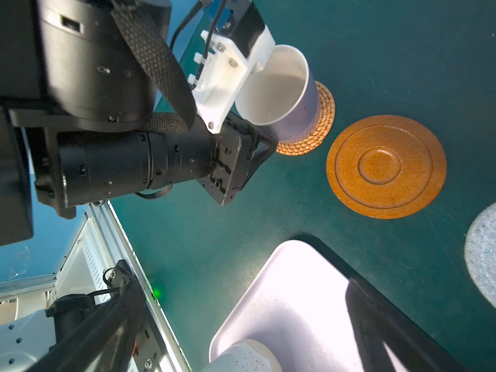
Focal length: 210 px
The in-plane displacement between the gripper axis and the rattan coaster at column 323, row 118 amounts to 11.6 cm to the right and 2.1 cm up.
The separation between the fingertips and the brown wooden coaster at column 386, row 166 measures 22.3 cm.
Counting only the direction the gripper points, the rattan coaster at column 323, row 118 is ahead of the jaw tips by 21.7 cm.
